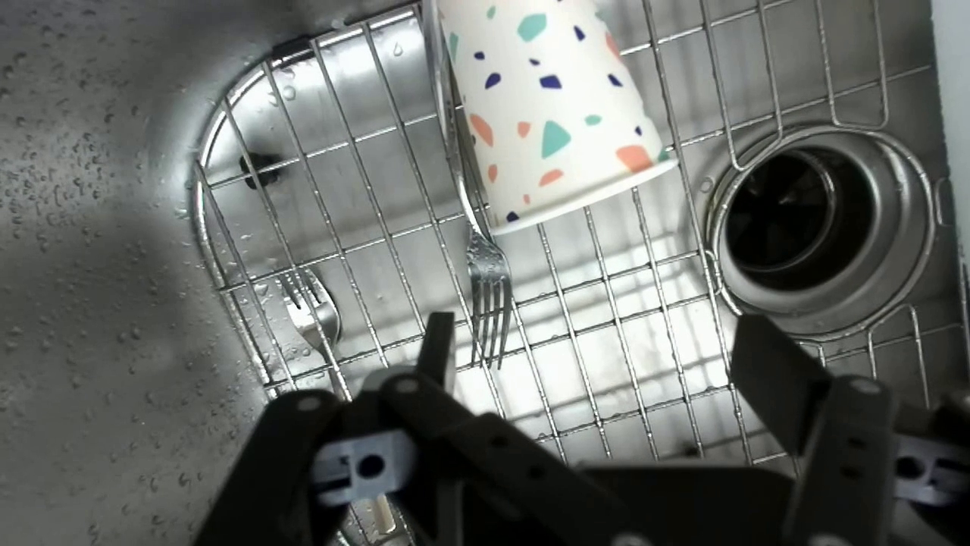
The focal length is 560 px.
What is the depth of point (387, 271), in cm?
32.6
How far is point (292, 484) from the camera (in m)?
0.087
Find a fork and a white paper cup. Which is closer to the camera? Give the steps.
Fork: at (489, 274), depth ~ 31.1 cm
White paper cup: at (564, 133), depth ~ 21.6 cm
Comparison: 21.6 < 31.1
Closer: white paper cup
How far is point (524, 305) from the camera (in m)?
0.328
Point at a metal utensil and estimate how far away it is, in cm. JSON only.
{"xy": [314, 315], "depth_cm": 31.6}
